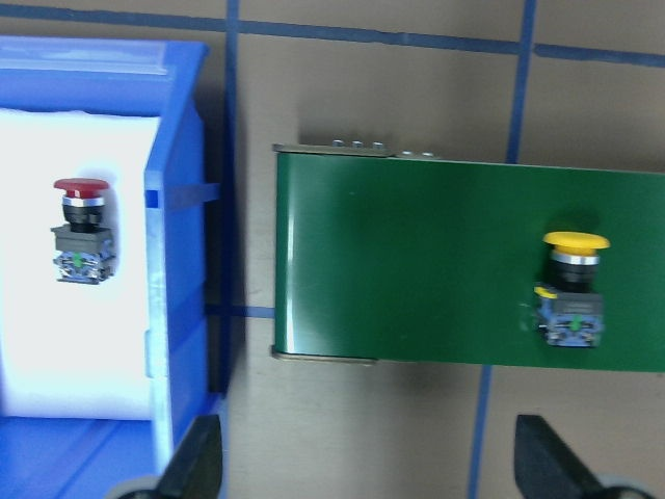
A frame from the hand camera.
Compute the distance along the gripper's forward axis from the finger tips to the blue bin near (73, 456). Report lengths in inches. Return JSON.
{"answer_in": 7.7}

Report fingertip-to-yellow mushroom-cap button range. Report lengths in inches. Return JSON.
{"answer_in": 9.6}

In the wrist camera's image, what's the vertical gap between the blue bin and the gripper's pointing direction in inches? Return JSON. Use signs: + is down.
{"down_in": 4.9}

